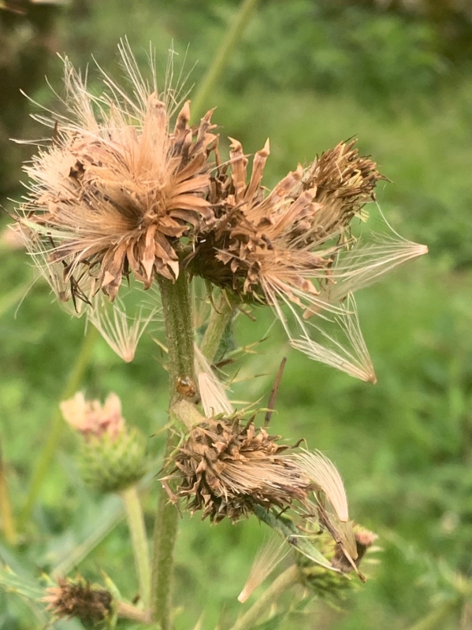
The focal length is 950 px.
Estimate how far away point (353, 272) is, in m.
0.137
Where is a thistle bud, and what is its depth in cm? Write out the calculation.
Pixel: (106, 443)
Edges: (79, 392), (128, 486)
Size in the image = √((128 - 79)² + (486 - 392)²) = 106 px
Actual size ≈ 2.0 cm
Distance = focal length × actual size / size in the image = 950 × 2.0 / 106 = 17.9 cm
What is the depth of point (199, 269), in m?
0.130
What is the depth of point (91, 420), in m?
0.185
